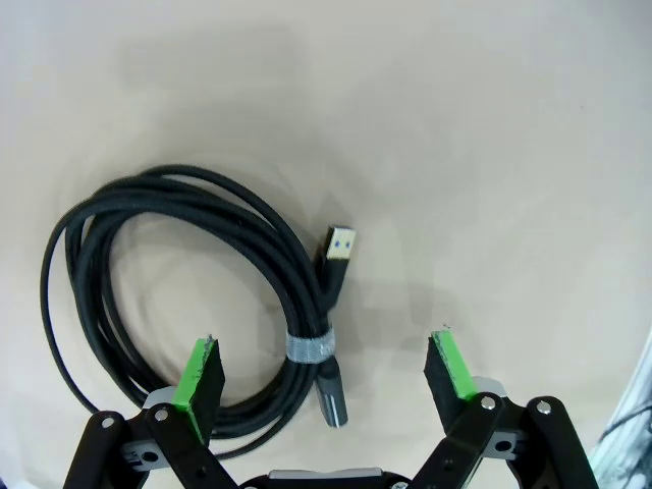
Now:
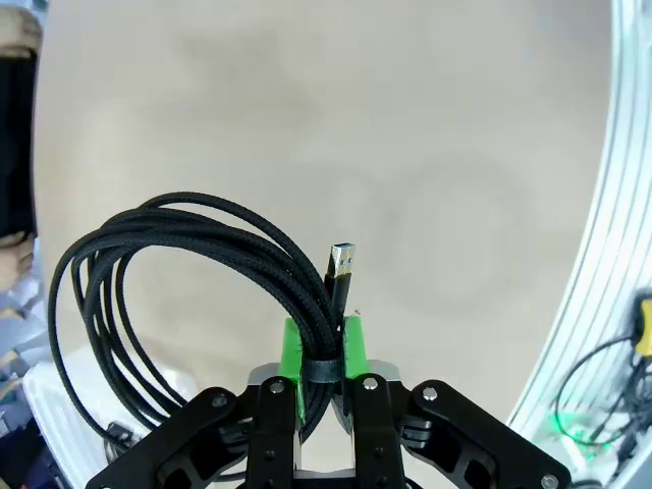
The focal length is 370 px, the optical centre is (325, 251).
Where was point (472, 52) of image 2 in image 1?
[478, 94]
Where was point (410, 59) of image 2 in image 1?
[353, 121]
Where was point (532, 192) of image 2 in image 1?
[572, 333]
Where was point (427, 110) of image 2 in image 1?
[393, 223]
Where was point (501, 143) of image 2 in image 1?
[531, 266]
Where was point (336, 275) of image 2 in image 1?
moved
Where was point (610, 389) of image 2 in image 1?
[626, 454]
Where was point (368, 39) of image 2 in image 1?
[266, 87]
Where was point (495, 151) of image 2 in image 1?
[520, 282]
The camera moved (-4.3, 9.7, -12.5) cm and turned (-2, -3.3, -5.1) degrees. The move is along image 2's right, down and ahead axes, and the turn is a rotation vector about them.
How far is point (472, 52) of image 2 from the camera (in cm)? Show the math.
In image 1: (478, 94)
Lens distortion: too large to triangulate
Depth by eye ≈ 24.7 cm
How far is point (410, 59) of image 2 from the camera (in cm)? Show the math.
In image 1: (353, 121)
Lens distortion: too large to triangulate
Depth by eye ≈ 25.8 cm
